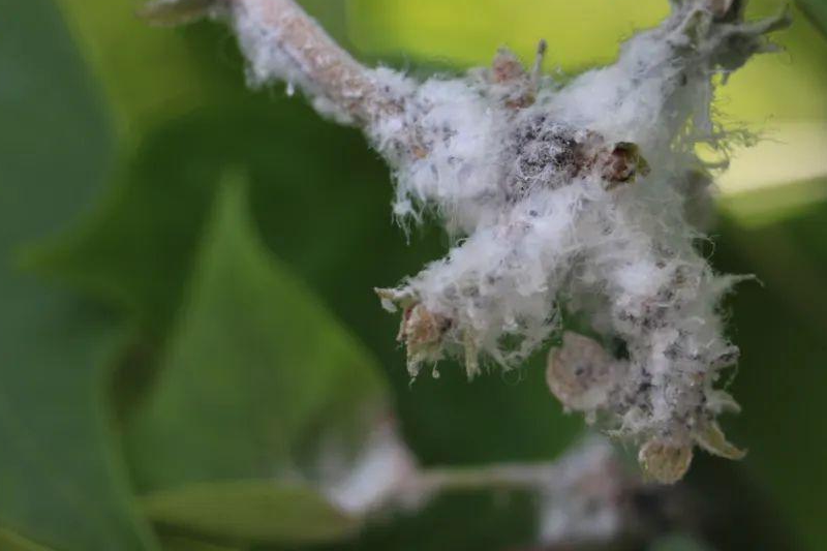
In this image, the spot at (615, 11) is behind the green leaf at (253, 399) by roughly 54 mm.
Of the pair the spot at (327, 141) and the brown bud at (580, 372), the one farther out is the spot at (327, 141).
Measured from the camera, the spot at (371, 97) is 117 mm away.
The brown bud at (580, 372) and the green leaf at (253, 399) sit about 56 mm from each other.
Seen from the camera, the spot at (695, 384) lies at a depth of 110 mm.
